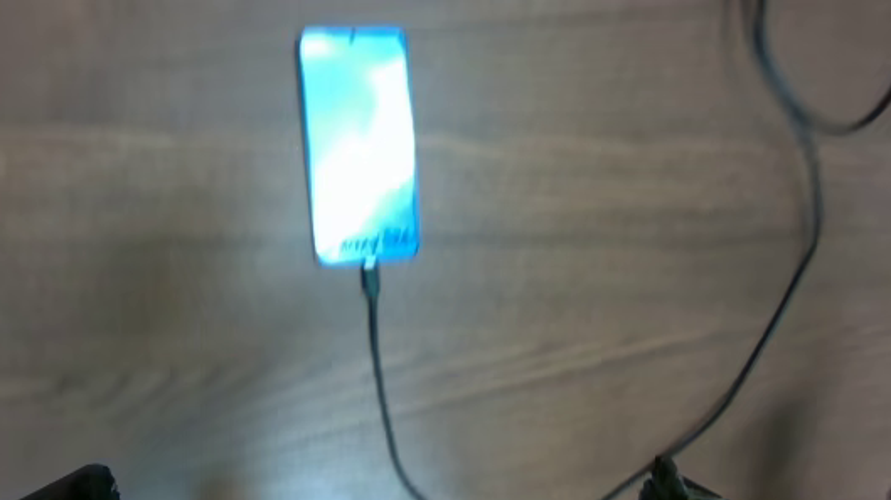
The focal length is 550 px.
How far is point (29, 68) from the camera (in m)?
0.336
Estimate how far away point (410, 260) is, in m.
0.408
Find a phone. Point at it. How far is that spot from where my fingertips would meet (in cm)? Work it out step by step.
Where the fingertips would meet: at (381, 497), depth ≈ 9.5 cm
Phone: at (354, 58), depth ≈ 37.0 cm
Ahead = object depth - fingertip depth = 37.0 - 9.5 = 27.5 cm
Right of the fingertips ≈ -2.1 cm
Down from the fingertips ≈ -20.0 cm
Total distance = √(ahead² + right² + down²) = √(27.5² + (-2.1)² + (-20.0)²) = 34.1 cm
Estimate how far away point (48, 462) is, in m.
0.369
